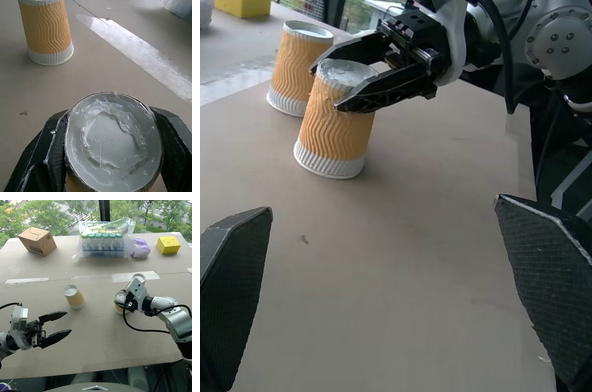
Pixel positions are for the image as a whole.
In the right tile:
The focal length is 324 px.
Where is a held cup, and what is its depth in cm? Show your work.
Position in the image: (334, 119)
Opposite edges: (323, 176), (352, 61)
Apparent size = sqrt((352 - 323)^2 + (176 - 61)^2) = 119 px
True size: about 10.2 cm
Distance from the camera = focal length * true size / apparent size = 324 * 10.2 / 119 = 27.8 cm
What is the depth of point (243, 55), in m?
0.454
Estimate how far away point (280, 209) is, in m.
0.241
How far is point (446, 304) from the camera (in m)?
0.219
